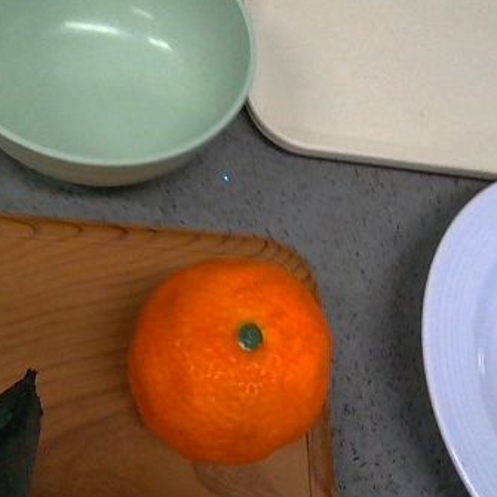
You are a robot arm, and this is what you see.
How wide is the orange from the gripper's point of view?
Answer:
0.068 m
